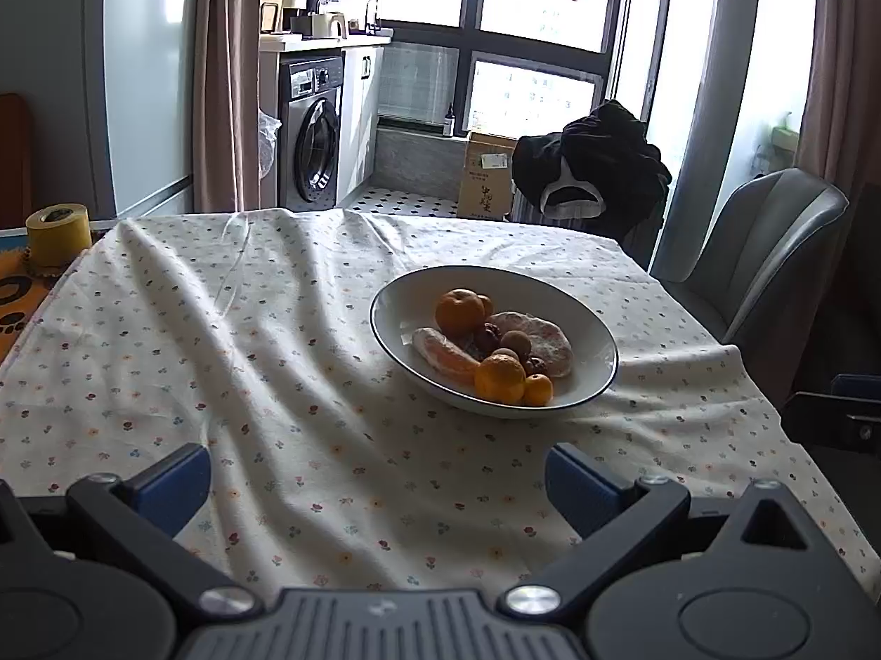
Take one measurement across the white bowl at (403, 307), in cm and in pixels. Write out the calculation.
True size: about 20.3 cm
Edges: (370, 311), (615, 372)
Size in the image = sqrt((615 - 370)^2 + (372 - 311)^2) = 252 px
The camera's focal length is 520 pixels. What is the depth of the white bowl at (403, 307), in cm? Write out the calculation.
Distance from the camera = focal length * true size / size in the image = 520 * 20.3 / 252 = 41.9 cm
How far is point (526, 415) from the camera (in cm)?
34.0
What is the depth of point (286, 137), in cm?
175.3
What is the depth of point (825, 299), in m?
1.043
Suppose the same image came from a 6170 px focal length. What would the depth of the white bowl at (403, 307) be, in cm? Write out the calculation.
Distance from the camera = focal length * true size / size in the image = 6170 * 20.3 / 252 = 497.0 cm
